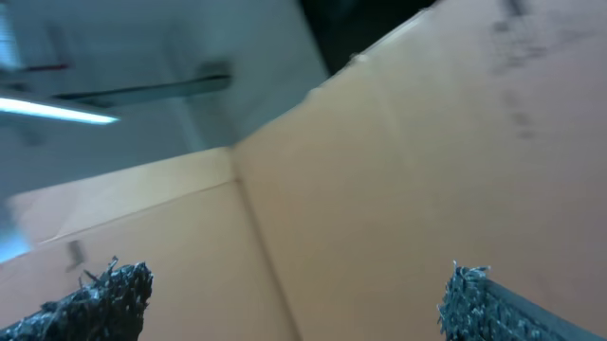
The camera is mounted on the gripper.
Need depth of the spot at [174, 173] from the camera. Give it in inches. about 44.1 in
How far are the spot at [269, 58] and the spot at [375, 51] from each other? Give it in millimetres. about 3506 mm
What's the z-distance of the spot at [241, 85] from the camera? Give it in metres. about 4.418 m
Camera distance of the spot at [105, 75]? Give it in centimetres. about 372.5 cm
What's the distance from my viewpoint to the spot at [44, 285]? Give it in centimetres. about 82.3 cm
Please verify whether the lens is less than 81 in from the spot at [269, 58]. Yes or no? no
